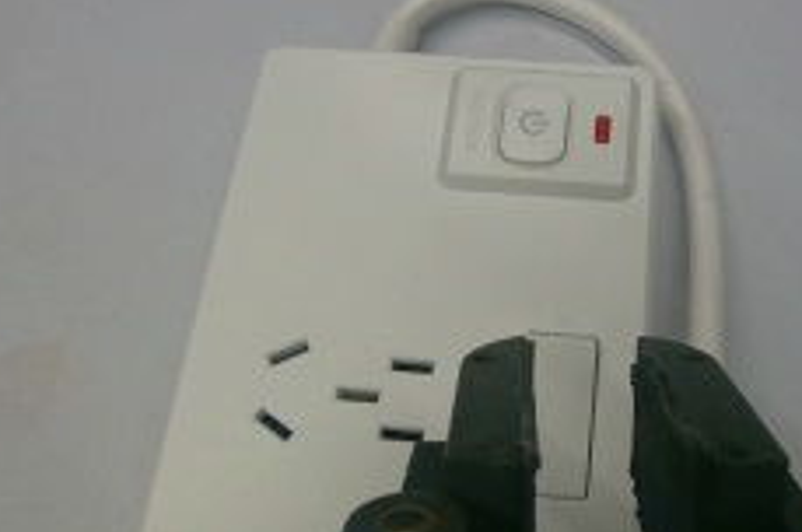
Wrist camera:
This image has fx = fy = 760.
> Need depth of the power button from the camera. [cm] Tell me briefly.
I'd say 15 cm.
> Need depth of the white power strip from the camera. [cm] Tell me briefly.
I'd say 15 cm.
